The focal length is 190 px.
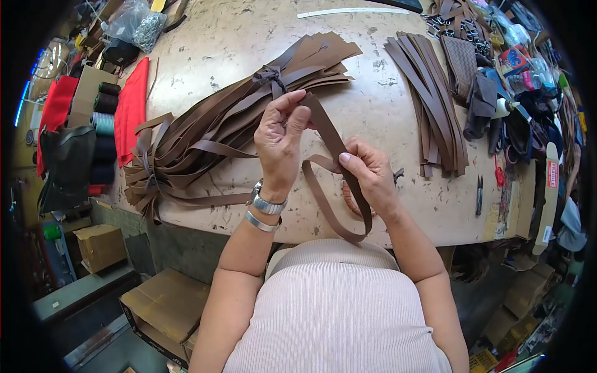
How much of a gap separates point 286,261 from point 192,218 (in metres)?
0.250

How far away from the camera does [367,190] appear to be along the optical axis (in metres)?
0.215

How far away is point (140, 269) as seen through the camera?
1367 mm

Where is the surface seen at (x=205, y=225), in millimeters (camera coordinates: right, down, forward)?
(-224, 86, 398)

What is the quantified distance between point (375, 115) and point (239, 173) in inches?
11.97

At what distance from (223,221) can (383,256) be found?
338 mm

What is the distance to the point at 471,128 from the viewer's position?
300 mm

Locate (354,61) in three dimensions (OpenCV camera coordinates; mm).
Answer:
(112, -277, 337)

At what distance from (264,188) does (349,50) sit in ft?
1.159

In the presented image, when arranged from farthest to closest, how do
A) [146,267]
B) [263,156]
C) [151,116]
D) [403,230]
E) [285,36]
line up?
[146,267] → [151,116] → [285,36] → [403,230] → [263,156]

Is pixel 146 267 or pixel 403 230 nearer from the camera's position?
pixel 403 230

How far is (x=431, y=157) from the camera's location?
0.329 meters

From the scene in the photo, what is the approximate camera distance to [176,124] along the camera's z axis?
0.352m

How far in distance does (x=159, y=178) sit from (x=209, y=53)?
0.343 metres

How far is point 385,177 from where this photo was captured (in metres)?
0.211

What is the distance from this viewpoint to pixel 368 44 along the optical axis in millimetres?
326

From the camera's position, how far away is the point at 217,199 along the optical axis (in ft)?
1.290

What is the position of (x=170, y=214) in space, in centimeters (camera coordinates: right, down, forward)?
(-34.0, 6.6, 40.3)

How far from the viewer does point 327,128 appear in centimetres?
21.2

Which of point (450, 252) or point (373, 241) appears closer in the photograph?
point (373, 241)

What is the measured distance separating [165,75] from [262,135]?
49.5 centimetres

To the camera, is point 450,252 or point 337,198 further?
point 450,252

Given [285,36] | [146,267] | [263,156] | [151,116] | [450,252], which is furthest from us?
[146,267]
